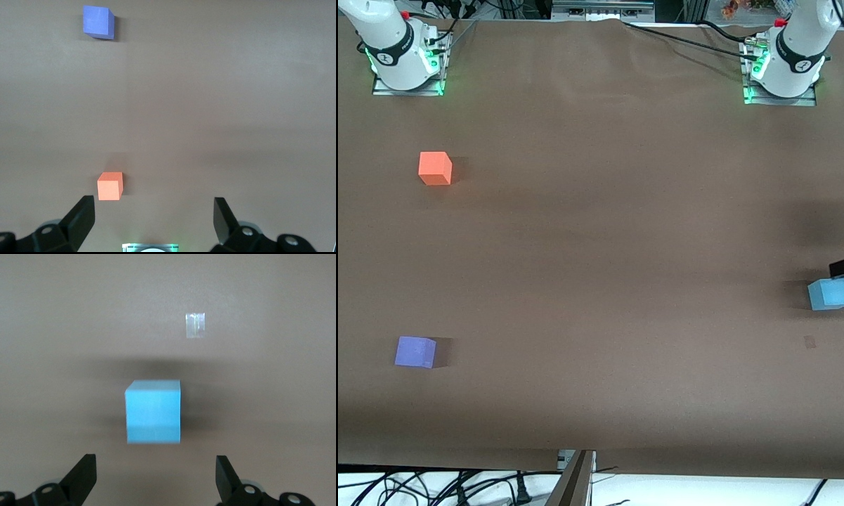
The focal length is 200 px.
<question>Please tell me the depth of the purple block at <98, 22> as seen from the camera. Use metres.</question>
<answer>0.483 metres</answer>
<question>Please tell me the depth of the orange block at <110, 186> as seen from the camera. Use metres.</question>
<answer>0.585 metres</answer>
<question>Please tell me the depth of pixel <153, 81> as seen from the camera. Use metres.</question>
<answer>0.579 metres</answer>
<question>Please tell me the depth of pixel <24, 189> as seen from the camera. Use metres.</question>
<answer>0.641 metres</answer>
